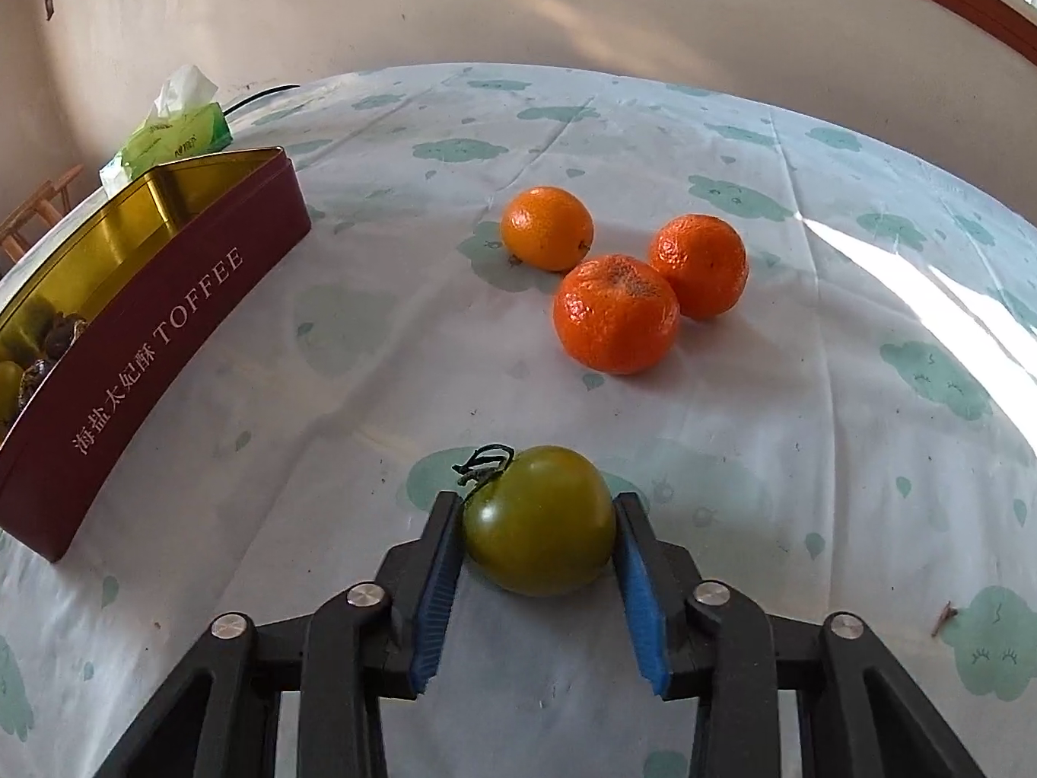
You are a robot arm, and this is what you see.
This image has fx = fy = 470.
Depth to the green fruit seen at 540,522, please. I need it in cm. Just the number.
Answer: 9.5
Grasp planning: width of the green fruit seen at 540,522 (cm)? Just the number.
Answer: 3.5
